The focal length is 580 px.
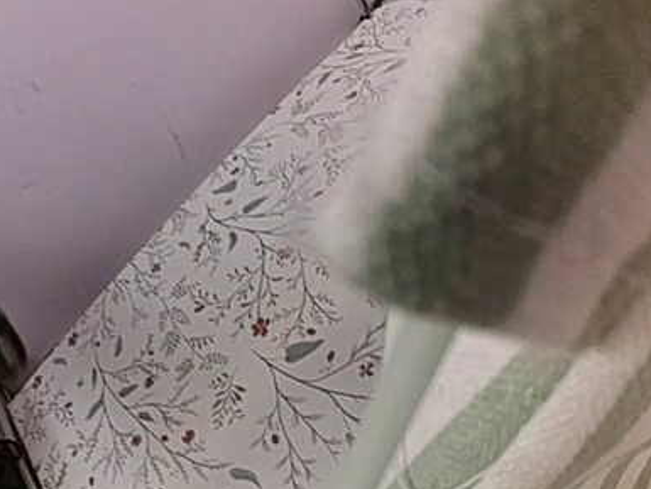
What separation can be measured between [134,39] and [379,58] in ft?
0.933

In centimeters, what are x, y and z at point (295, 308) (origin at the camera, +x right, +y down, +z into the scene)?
(-2.4, 5.1, 45.5)

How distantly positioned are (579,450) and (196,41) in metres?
0.680

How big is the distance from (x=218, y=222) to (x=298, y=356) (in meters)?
0.208

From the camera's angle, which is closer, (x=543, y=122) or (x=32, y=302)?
(x=543, y=122)

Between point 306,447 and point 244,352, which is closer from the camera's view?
point 306,447

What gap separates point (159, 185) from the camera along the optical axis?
0.699m

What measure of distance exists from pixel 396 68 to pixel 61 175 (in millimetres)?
396

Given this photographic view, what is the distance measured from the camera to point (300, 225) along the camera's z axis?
1.701 ft

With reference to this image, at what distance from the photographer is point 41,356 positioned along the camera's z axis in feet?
2.159

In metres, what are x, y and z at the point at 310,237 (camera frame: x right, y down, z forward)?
(-0.013, -0.006, 0.501)

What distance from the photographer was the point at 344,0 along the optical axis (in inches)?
31.12

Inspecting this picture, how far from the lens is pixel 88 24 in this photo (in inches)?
22.69

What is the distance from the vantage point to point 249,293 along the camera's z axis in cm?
49.2

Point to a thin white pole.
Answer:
[366,456]

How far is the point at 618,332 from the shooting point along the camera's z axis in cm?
7.5

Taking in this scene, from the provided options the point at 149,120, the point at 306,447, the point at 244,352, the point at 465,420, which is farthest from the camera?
the point at 149,120

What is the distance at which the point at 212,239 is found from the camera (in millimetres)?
569
